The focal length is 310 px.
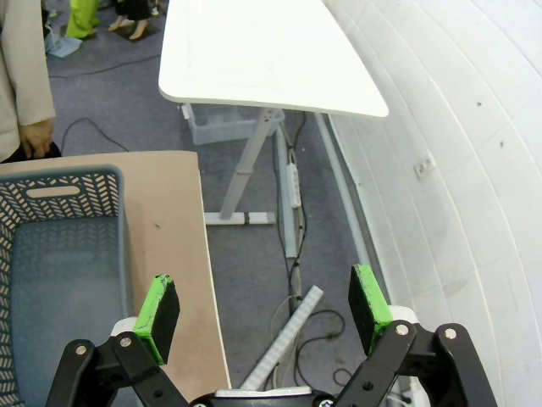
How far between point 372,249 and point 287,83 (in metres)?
1.15

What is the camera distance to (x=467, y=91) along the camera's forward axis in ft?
3.13

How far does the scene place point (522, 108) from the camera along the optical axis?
744 millimetres

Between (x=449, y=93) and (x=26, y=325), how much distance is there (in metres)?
1.43

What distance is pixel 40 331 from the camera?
326 mm

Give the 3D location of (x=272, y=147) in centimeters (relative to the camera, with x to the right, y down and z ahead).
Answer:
(0.5, -37.1, 178.5)

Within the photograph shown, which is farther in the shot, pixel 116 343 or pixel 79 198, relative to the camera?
pixel 79 198

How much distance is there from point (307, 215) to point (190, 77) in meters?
1.13

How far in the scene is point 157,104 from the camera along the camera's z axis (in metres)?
1.67

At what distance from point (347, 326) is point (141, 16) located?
237.4 centimetres

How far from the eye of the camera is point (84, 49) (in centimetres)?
170.7

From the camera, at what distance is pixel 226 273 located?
1.38m

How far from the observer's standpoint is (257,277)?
1413 mm

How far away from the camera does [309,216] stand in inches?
64.66

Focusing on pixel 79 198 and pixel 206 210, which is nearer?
pixel 79 198

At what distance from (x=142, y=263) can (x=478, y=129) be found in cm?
114.1

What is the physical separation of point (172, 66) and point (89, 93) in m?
1.34

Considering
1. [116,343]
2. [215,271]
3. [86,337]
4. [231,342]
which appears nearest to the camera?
[116,343]

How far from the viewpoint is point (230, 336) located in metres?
1.26

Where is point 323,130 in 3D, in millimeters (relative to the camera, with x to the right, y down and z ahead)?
(338, -519, 1937)

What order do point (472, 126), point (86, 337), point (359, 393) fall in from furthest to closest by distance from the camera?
1. point (472, 126)
2. point (86, 337)
3. point (359, 393)

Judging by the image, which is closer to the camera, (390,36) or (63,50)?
(390,36)

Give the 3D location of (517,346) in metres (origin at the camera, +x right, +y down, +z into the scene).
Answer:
(0.876, 0.481, 0.771)
